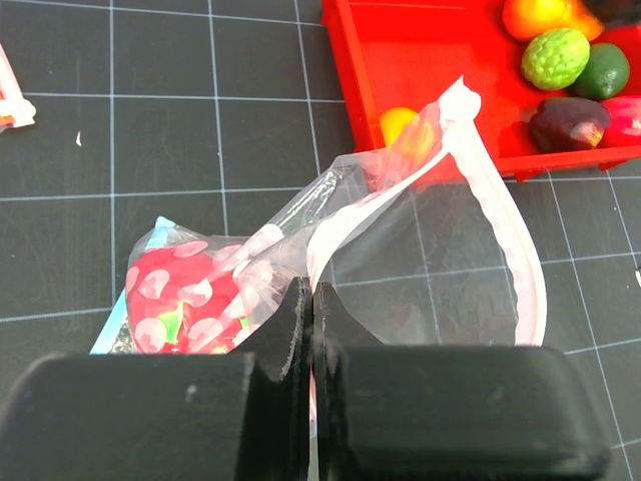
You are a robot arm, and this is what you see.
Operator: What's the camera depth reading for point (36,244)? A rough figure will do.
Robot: 348 mm
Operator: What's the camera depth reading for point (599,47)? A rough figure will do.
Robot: 525 mm
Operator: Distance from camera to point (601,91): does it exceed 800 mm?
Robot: no
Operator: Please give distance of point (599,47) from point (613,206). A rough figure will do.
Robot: 216 mm
